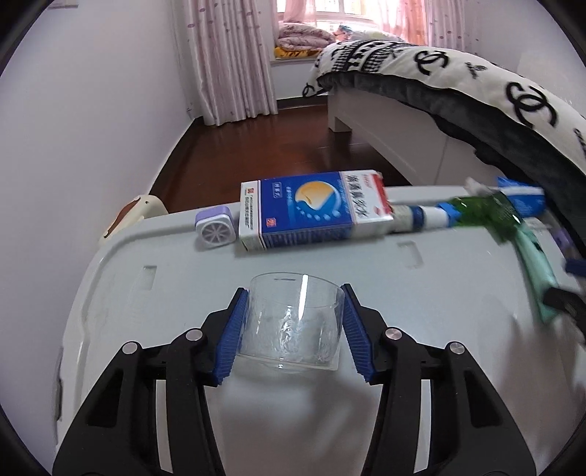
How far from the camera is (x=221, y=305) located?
0.149 meters

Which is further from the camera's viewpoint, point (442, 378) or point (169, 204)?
point (169, 204)

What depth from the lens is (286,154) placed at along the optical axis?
3.755 ft

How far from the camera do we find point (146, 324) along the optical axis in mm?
139

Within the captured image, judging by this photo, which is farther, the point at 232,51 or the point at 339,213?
the point at 232,51

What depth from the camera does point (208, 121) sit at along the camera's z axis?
1489 mm

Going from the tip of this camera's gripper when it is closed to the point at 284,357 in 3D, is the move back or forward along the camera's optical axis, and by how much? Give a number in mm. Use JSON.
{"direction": "back", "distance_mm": 42}

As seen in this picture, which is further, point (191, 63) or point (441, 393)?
point (191, 63)

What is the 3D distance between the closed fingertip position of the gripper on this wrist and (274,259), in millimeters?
47

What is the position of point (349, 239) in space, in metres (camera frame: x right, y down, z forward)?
(0.043, 0.001, 0.174)

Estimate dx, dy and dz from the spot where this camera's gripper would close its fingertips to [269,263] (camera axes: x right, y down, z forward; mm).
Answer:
(-19, -16, 38)

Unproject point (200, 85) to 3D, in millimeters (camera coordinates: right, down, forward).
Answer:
(-690, -1111, 1258)

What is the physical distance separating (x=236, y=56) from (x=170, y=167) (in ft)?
3.144

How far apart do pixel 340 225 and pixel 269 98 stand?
1.707 meters

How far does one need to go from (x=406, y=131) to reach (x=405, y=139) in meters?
0.028

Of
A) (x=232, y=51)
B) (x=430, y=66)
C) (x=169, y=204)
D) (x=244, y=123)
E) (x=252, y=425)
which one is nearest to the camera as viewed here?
(x=252, y=425)

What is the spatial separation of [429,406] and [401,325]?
0.196 feet

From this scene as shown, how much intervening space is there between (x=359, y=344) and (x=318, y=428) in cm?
6.9

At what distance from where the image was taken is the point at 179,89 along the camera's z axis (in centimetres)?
118.2

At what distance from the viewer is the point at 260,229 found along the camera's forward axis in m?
0.160

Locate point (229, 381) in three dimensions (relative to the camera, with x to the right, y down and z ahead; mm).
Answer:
(-40, 88, 113)

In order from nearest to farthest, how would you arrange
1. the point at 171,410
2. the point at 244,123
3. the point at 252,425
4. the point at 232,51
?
the point at 171,410, the point at 252,425, the point at 232,51, the point at 244,123

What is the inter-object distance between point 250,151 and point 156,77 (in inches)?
28.99

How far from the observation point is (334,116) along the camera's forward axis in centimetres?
115.2

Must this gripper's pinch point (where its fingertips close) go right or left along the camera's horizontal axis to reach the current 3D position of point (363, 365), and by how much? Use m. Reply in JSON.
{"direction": "right", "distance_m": 0.024}

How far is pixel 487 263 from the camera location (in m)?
0.148

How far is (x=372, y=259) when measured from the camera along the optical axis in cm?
16.5
